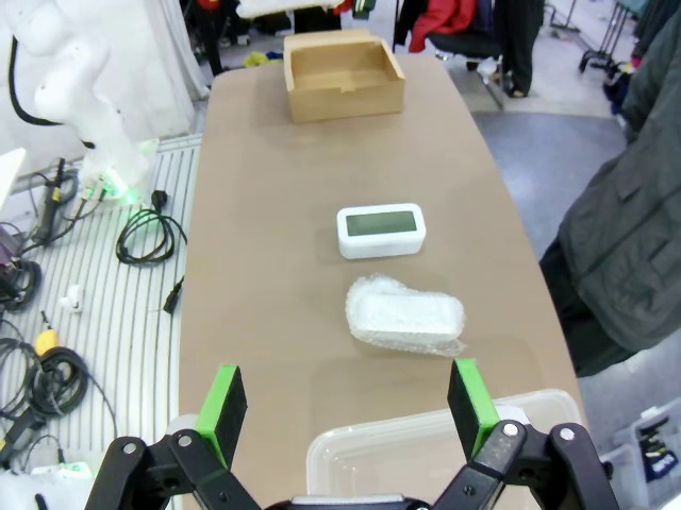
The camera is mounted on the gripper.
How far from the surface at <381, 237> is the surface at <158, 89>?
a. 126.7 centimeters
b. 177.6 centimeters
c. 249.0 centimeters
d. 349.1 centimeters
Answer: b
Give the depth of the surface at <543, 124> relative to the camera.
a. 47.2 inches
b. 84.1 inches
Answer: b
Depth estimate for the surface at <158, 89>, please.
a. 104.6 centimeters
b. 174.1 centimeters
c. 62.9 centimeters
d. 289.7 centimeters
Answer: b
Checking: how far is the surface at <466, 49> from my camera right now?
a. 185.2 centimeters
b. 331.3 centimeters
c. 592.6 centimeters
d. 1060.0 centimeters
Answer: a
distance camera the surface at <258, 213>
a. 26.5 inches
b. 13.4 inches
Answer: a
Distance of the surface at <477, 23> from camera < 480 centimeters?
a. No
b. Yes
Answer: b
